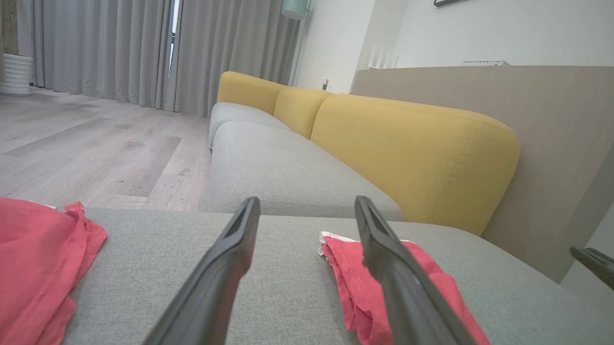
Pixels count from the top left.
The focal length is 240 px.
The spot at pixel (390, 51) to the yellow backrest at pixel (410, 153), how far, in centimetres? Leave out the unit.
139.7

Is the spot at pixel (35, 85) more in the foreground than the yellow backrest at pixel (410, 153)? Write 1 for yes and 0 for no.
0

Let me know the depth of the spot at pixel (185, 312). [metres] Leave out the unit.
0.064

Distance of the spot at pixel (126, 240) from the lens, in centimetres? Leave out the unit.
27.3

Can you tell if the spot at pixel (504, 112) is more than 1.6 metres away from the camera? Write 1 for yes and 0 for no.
0

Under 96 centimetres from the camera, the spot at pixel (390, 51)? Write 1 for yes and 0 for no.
0

